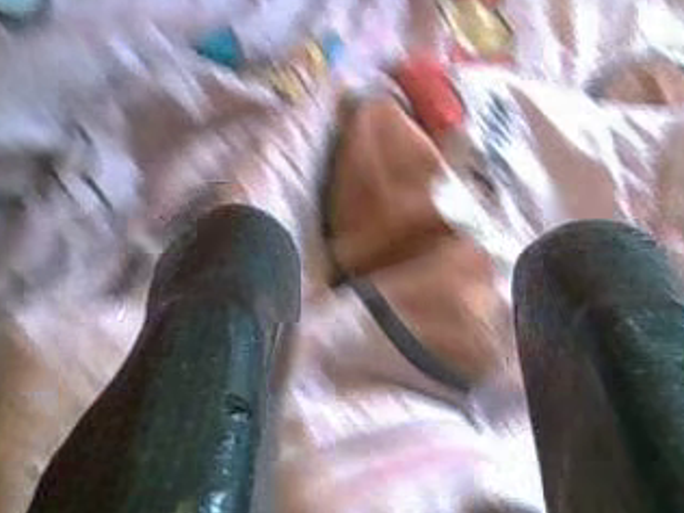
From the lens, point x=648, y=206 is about 0.486 m away.
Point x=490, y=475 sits 0.345 m from the camera.
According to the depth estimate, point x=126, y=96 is 0.456 m from the camera.
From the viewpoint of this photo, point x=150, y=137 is 0.458 m away.
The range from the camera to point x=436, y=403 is 0.372 m.
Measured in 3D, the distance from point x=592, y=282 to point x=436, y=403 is 0.293 m.
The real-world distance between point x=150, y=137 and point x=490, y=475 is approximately 0.246 m.
